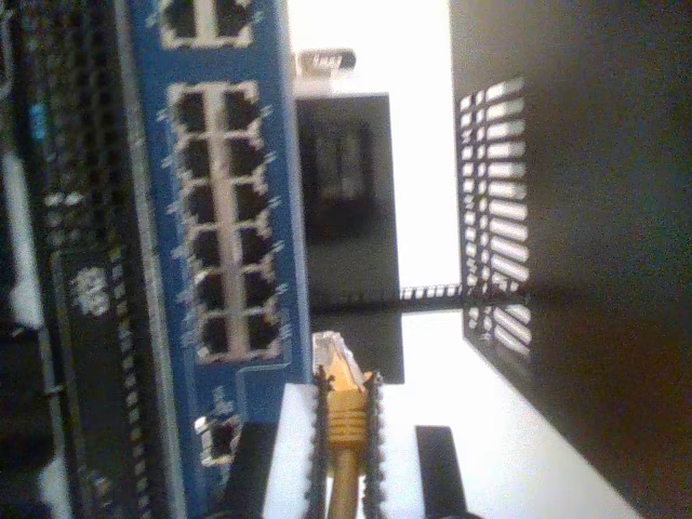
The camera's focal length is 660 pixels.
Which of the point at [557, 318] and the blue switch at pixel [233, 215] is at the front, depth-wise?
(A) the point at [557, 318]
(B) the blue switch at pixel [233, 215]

B

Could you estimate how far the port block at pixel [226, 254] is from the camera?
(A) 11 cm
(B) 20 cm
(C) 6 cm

B

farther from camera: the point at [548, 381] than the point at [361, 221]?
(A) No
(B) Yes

A

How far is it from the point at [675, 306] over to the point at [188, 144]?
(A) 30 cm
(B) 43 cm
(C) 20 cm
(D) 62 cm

C

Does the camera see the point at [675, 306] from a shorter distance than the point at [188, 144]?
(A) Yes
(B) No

B

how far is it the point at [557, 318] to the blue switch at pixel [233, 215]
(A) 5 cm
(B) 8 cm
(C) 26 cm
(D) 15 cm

C

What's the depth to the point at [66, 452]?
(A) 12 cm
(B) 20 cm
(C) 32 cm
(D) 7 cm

B

